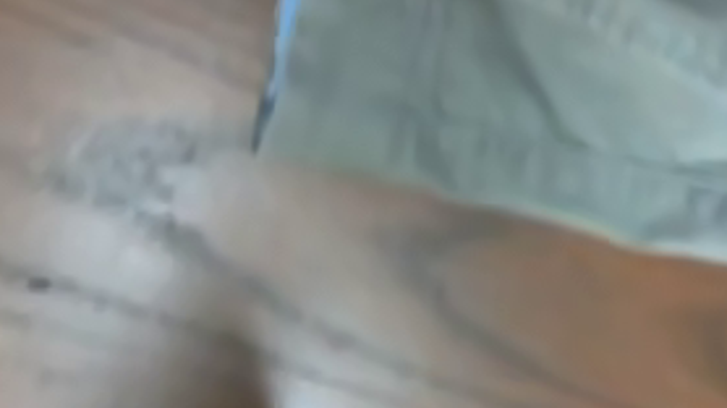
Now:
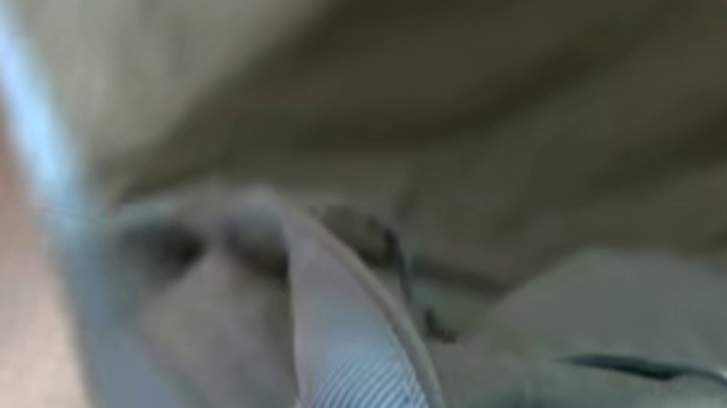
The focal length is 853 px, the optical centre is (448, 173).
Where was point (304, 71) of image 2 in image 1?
out of view
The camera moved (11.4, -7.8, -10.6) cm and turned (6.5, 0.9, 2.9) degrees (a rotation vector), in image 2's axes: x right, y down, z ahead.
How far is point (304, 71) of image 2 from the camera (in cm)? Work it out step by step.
Match in image 1: out of view, so can't triangulate
Estimated depth ≈ 33.9 cm
